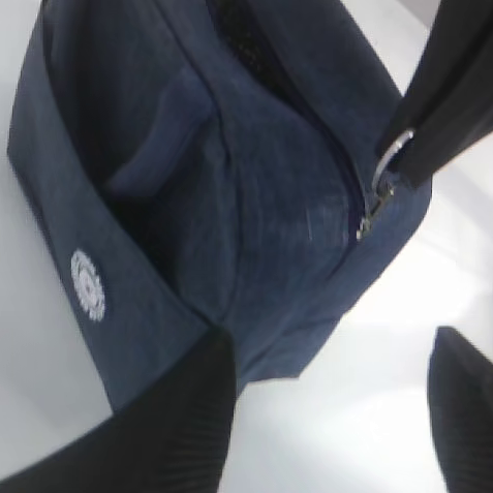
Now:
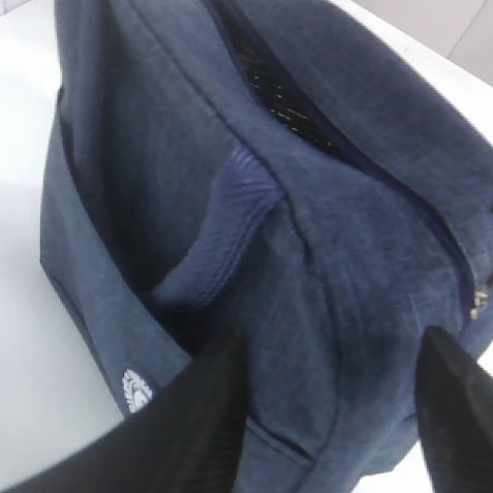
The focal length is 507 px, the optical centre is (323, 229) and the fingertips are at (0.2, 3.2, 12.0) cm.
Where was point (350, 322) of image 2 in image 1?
[253, 217]
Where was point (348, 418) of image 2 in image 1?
[244, 291]
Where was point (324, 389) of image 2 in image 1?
[227, 268]
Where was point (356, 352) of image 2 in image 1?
[254, 241]
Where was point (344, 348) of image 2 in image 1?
[245, 236]
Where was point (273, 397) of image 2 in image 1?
[191, 277]
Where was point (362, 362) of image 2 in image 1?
[258, 249]
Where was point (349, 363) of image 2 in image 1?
[248, 249]
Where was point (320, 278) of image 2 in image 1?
[235, 181]
